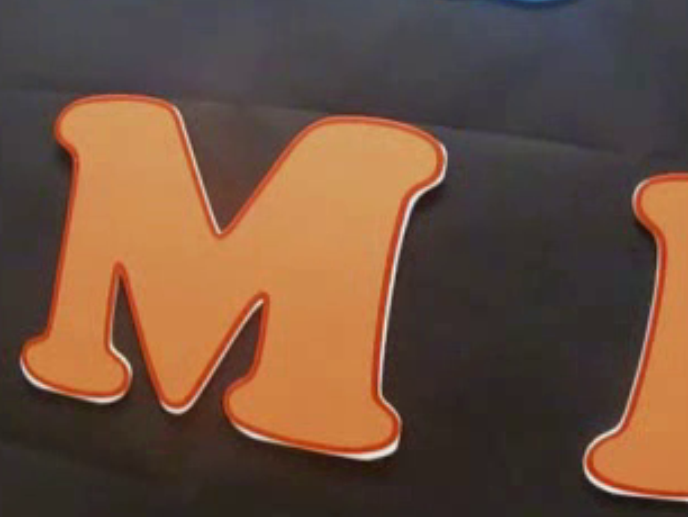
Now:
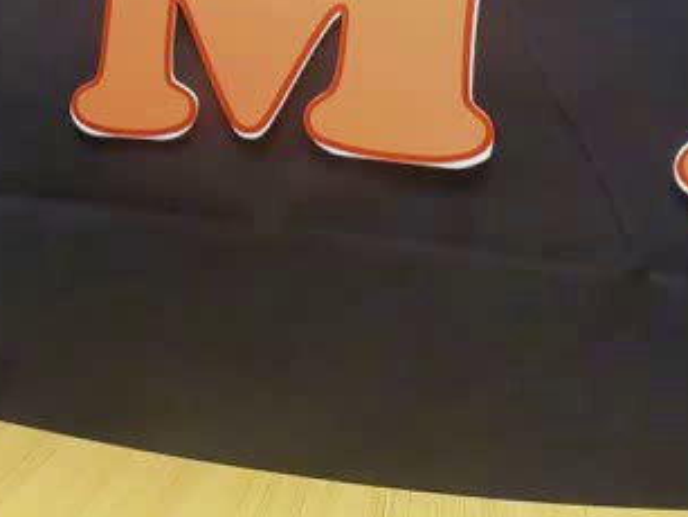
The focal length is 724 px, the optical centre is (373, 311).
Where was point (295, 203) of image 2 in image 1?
[215, 473]
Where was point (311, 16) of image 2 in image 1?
[236, 302]
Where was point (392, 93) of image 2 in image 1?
[306, 382]
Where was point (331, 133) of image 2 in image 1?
[247, 417]
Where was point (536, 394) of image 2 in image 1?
out of view
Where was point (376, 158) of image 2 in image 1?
[288, 444]
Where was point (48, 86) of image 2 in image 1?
[4, 333]
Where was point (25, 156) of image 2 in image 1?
out of view
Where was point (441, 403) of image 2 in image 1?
out of view
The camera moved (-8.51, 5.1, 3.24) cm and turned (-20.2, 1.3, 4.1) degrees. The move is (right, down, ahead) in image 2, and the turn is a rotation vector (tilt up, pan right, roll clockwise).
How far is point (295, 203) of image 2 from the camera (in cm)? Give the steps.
Match in image 1: (215, 473)
Lens distortion: too large to triangulate
Depth ≈ 58.7 cm
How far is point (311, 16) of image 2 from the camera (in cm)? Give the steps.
Match in image 1: (236, 302)
Lens distortion: too large to triangulate
Depth ≈ 51.5 cm
